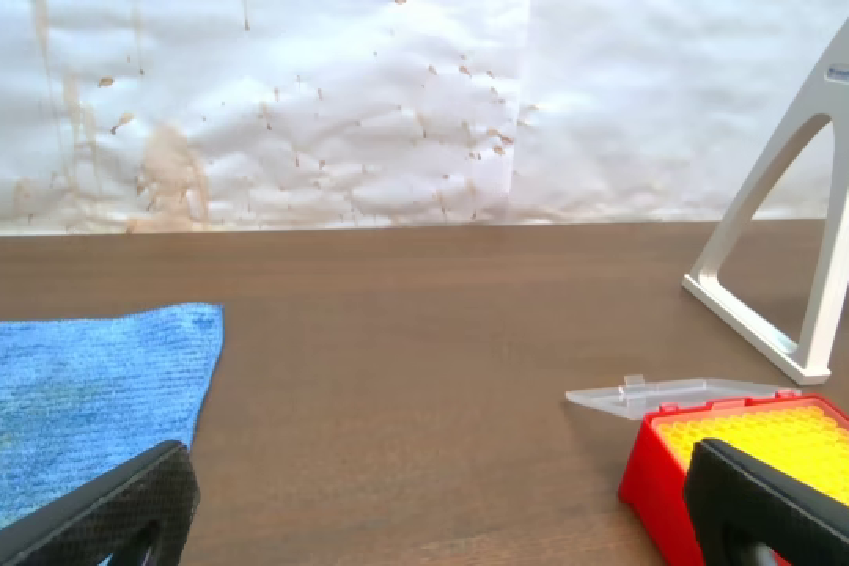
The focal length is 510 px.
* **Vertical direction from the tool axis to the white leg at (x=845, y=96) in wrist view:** up
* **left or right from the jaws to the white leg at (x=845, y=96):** right
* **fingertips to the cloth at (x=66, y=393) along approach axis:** 18 cm
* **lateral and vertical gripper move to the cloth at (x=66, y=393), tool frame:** left: 25 cm and down: 14 cm
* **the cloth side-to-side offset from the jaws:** left: 25 cm
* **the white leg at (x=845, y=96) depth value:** 36 cm
